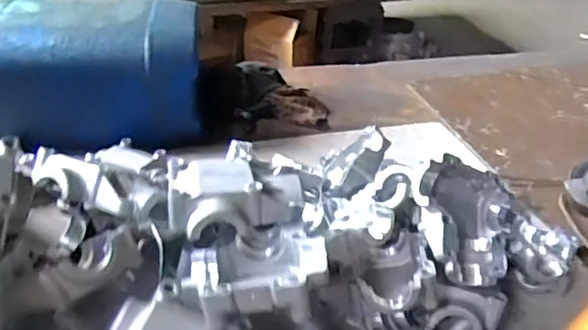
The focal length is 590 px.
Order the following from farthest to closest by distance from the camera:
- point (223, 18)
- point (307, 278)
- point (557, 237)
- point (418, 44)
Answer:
point (418, 44)
point (223, 18)
point (557, 237)
point (307, 278)

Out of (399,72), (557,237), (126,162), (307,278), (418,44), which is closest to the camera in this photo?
(307,278)

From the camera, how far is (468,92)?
1301 mm

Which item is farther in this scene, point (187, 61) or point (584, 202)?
point (187, 61)

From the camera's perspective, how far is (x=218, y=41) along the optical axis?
89.09 inches

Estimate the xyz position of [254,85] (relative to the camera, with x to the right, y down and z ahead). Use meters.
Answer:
(-0.084, -0.168, 1.236)

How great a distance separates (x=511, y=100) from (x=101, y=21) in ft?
2.771

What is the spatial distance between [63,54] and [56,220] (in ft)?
1.319

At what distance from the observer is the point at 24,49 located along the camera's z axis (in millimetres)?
985

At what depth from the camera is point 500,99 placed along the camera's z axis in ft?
4.192

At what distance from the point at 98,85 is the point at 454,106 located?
0.711m

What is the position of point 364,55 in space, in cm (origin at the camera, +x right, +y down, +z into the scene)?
(30.3, -47.1, 252.3)

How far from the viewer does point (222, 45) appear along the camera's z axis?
226.7cm

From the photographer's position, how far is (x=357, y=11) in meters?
2.379

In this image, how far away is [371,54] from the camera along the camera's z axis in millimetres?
2538

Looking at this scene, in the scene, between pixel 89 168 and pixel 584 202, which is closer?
pixel 89 168

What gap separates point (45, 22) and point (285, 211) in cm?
65.9

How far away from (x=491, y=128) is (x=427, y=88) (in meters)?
0.215

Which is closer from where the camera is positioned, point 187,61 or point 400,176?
point 400,176

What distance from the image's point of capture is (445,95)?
1.278m

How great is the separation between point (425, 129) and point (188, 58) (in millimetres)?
494

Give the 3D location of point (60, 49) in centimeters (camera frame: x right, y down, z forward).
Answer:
(-39.8, -19.6, 99.8)

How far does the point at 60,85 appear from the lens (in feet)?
3.363
